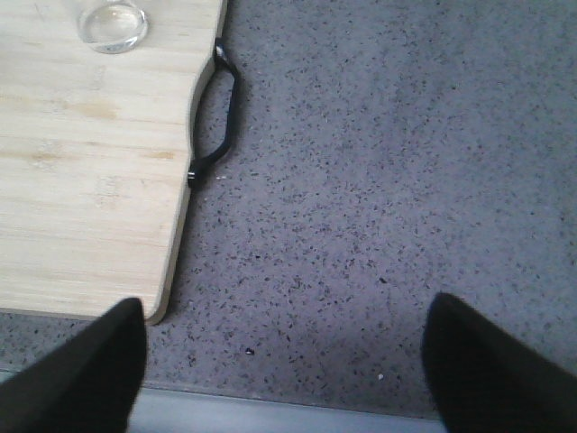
**Question:** Tell me which of pixel (12, 53) and pixel (370, 363) is more distant from the lens.
**Answer:** Pixel (12, 53)

**Question:** Distance, pixel (132, 266) to pixel (36, 170)? Roughly is fine.
**Answer:** Approximately 8 centimeters

**Question:** What's the depth of pixel (132, 266) in this frame? Roughly is fine.
**Answer:** Approximately 23 centimeters

**Question:** From the camera, how far is pixel (36, 170)? Roughly is fine.
**Answer:** Approximately 25 centimeters

**Question:** What's the depth of pixel (340, 367) in this frame? Roughly is fine.
**Answer:** Approximately 23 centimeters

**Question:** how far apart pixel (370, 363) and pixel (256, 153)
Roughly is fine.
**Answer:** Approximately 14 centimeters

